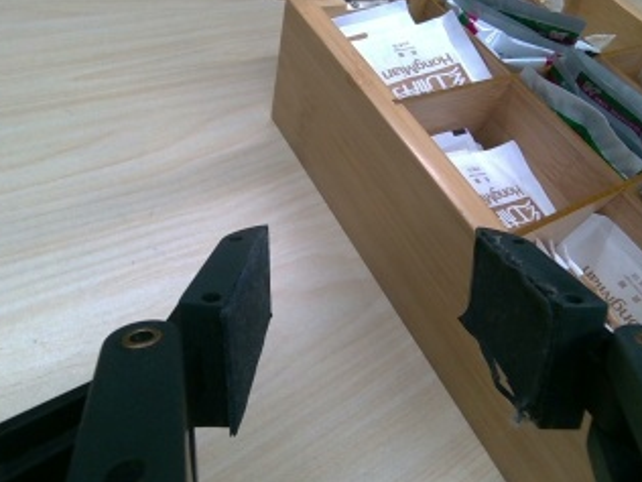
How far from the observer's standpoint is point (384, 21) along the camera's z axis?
0.218m

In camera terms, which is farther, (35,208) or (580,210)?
(35,208)

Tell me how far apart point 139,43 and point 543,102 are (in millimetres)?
240

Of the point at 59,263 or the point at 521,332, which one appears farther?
the point at 59,263

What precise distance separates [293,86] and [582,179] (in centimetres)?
14.4

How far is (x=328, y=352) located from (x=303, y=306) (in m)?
0.024

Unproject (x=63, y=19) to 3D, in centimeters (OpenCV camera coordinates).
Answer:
(-16.2, -14.0, 28.1)

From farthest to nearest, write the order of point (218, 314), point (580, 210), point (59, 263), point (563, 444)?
point (59, 263)
point (580, 210)
point (563, 444)
point (218, 314)

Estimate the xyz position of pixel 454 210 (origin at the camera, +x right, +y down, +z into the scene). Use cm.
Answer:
(4.6, -1.0, 15.0)

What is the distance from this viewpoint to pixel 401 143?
164mm

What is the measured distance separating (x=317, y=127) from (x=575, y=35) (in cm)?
13.7

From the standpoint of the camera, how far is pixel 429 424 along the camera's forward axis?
0.181 meters

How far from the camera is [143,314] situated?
0.609ft

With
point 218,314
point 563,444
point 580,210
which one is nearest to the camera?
point 218,314

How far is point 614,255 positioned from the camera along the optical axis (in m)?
0.181

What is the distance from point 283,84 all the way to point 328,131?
4.8 cm

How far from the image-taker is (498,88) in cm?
20.3

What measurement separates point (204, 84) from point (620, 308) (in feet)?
0.818

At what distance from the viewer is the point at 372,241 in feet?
0.671

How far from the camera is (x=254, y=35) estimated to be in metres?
0.307

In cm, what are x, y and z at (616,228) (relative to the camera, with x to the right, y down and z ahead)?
(12.4, -0.5, 17.9)

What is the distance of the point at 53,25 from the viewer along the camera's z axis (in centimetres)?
27.6

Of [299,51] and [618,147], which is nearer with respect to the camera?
[618,147]
